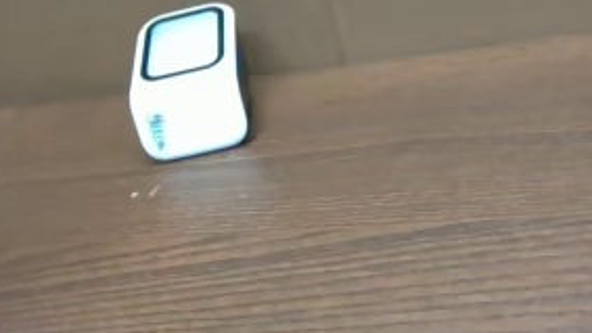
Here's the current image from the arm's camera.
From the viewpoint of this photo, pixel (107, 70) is 72.3 centimeters away.
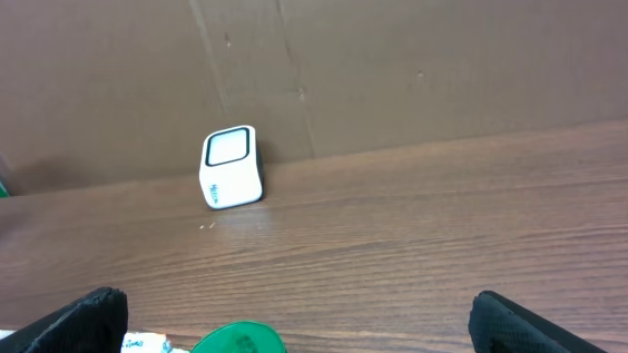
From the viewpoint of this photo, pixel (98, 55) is 64.2 centimeters away.
